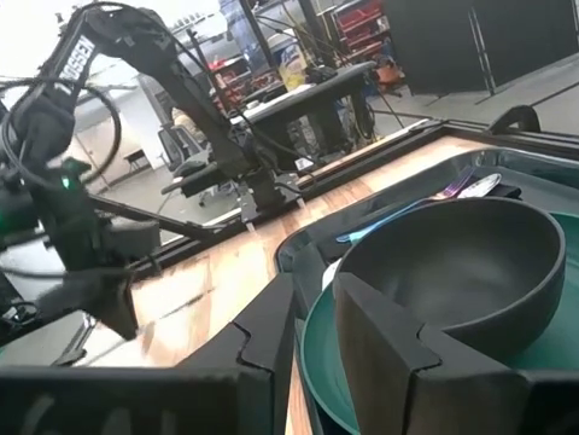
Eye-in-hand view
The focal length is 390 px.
Please report how much more distance separates the camera from the spot at [329, 68] than from the spot at [249, 132]. I need it in metres. Answer in a sentence. -> Along the optical axis, the spot at [329, 68] is offset behind the spot at [249, 132] by 0.732m.
Distance of the spot at [578, 329] from camera < 0.6m? -> Yes.
Camera-to-spot at [398, 68] range? I need it in metres. Answer in a sentence. -> The spot at [398, 68] appears at a camera distance of 4.567m.
How far is the spot at [520, 79] from me, looking through this camera? I need it in metres. Answer in a sentence. -> The depth of the spot at [520, 79] is 3.737m.
Give me the range from the camera to the spot at [30, 91]. I need it in metres. Answer in a sentence. -> Looking through the camera, the spot at [30, 91] is about 0.422m away.
From where this photo was taken, how far away is the spot at [120, 53]? I need it in metres. Answer in a sentence. -> The spot at [120, 53] appears at a camera distance of 0.536m.
How far apart are the spot at [329, 68] and the spot at [120, 53] in real space, point to point? I need it in metres. Answer in a sentence. -> The segment joining the spot at [329, 68] and the spot at [120, 53] has a length of 1.027m.
